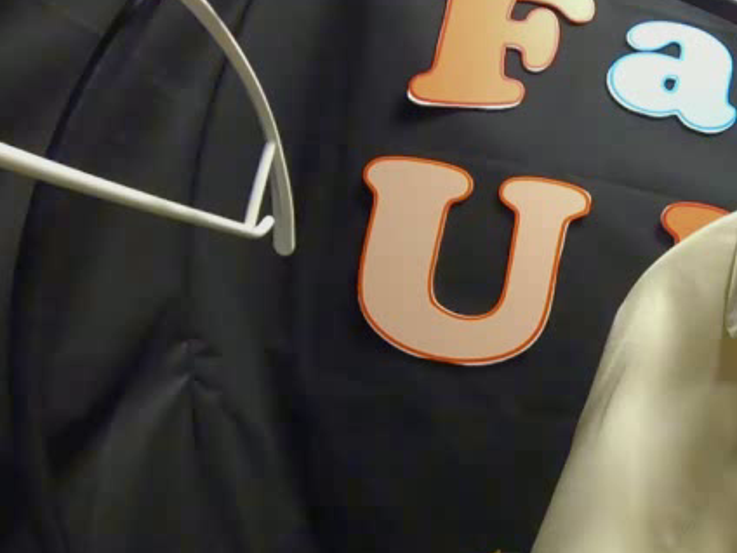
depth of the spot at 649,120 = 0.796 meters
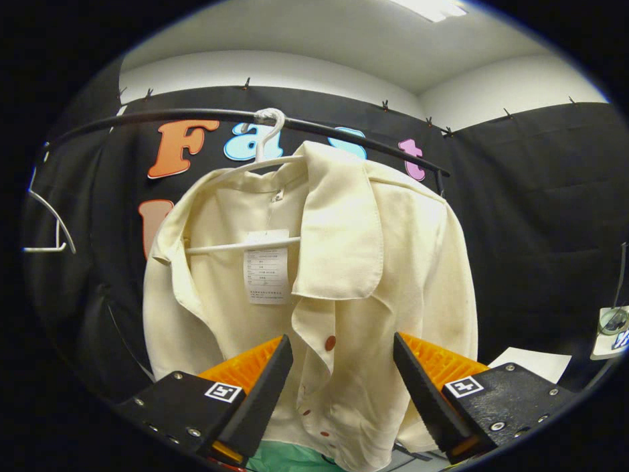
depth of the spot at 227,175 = 0.249 meters
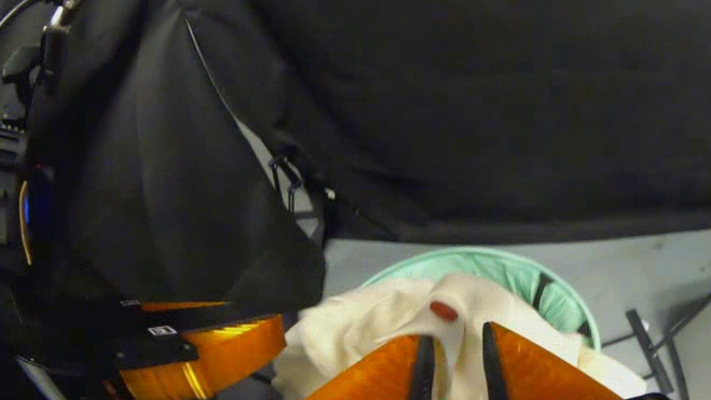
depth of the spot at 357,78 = 0.801 meters
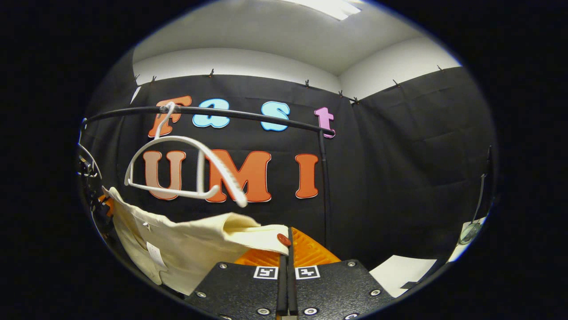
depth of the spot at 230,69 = 1.329 meters
